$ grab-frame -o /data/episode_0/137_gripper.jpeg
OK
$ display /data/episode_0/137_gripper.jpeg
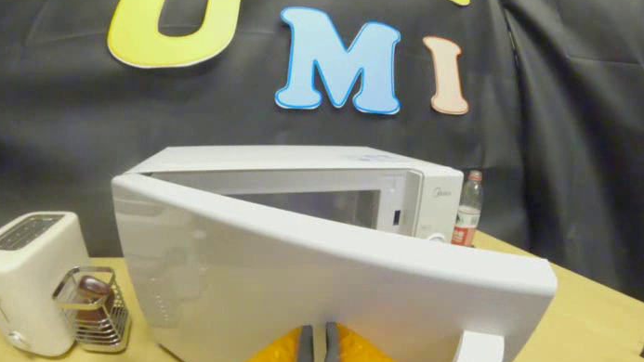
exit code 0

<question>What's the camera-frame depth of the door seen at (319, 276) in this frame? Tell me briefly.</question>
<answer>Approximately 13.4 cm.</answer>
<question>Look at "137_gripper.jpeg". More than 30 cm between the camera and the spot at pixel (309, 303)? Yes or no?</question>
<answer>No.</answer>
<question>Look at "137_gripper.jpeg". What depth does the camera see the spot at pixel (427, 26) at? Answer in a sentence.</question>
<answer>The camera is 83.2 cm from the spot at pixel (427, 26).</answer>
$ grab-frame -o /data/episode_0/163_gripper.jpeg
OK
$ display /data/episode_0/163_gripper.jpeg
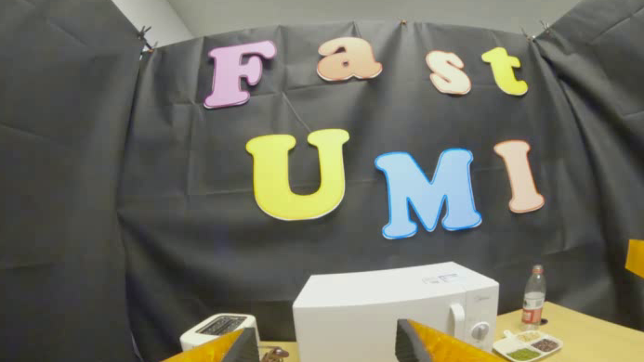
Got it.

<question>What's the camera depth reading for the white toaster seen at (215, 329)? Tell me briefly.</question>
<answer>Estimated at 58.9 cm.</answer>
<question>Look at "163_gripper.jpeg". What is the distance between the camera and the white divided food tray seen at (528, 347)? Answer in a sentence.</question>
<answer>The camera is 50.4 cm from the white divided food tray seen at (528, 347).</answer>
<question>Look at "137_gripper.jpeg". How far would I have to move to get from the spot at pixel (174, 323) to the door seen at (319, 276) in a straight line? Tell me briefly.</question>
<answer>~19.7 cm</answer>
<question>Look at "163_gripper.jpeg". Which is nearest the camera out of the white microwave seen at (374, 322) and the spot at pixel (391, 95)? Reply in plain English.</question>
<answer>The white microwave seen at (374, 322), by the look of it.</answer>
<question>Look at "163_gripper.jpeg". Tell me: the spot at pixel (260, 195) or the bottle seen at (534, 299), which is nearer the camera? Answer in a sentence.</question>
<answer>The nearer one is the bottle seen at (534, 299).</answer>
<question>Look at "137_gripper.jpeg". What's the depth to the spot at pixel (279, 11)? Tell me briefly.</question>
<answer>Maybe 62.2 cm.</answer>
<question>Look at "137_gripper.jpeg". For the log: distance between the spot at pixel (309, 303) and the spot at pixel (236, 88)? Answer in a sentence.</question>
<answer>That's roughly 59.6 cm.</answer>
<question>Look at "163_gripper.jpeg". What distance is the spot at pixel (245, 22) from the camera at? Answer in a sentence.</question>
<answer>The spot at pixel (245, 22) sits about 235.1 cm away.</answer>
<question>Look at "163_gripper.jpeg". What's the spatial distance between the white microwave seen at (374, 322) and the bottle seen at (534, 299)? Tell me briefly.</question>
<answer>~51.1 cm</answer>
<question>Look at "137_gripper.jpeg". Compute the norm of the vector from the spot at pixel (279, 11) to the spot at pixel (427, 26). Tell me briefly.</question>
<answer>Just about 51.8 cm.</answer>
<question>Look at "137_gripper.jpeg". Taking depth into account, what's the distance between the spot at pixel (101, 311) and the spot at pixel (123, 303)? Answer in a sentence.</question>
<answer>It comes to 7.4 cm.</answer>
